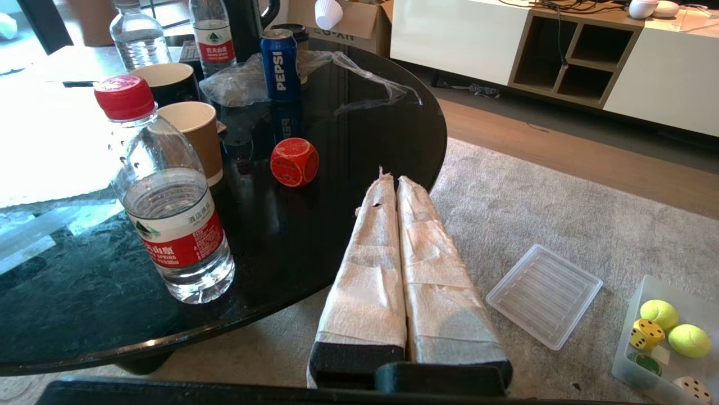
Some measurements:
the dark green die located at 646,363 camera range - 74.3 centimetres
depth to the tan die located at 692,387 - 71.5 centimetres
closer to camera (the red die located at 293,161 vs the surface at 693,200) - the red die located at 293,161
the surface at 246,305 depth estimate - 35.3 centimetres
